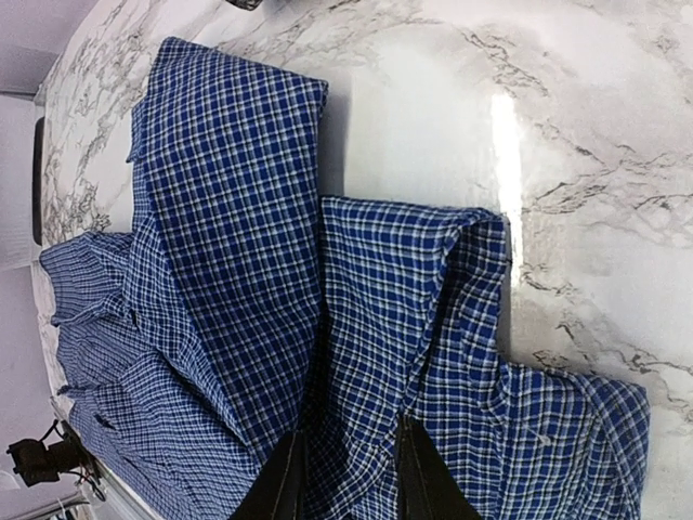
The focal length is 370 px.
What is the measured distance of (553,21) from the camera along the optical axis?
10.6 centimetres

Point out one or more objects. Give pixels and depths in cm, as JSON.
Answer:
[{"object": "shirt", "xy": [238, 163], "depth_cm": 14.8}]

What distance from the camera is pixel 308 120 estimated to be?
147mm

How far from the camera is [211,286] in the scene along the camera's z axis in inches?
5.67

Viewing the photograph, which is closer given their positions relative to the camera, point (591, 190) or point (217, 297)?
point (591, 190)

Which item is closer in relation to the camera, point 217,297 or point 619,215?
point 619,215

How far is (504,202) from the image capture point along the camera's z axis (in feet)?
0.42

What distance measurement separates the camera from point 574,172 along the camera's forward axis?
11.1 cm

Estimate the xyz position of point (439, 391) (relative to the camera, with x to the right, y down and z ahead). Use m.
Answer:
(0.038, 0.050, 0.130)

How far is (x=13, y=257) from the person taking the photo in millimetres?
472

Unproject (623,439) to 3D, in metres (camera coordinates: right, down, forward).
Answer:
(0.092, 0.059, 0.086)

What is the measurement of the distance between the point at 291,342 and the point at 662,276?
0.15 meters

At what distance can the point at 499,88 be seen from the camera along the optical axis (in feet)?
0.40

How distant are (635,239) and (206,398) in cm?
25.8

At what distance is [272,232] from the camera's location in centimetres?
15.1

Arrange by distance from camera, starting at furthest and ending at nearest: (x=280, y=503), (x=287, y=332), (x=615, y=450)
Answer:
(x=287, y=332) → (x=615, y=450) → (x=280, y=503)

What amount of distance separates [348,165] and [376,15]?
73mm

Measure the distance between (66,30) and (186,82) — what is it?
22.17 inches
